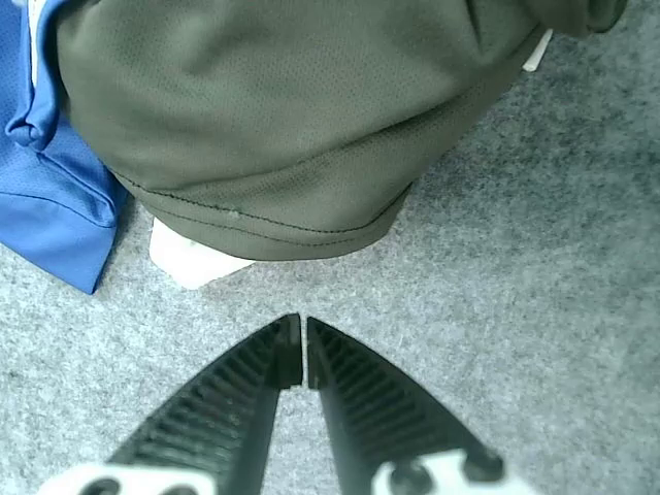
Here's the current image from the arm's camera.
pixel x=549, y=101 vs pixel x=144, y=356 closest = Pixel x=549, y=101
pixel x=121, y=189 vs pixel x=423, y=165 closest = Pixel x=423, y=165
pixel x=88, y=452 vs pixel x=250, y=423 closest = Pixel x=250, y=423
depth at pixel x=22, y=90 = 17.0cm
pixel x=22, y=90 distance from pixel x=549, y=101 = 19.0cm
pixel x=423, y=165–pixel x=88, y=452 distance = 21.1cm
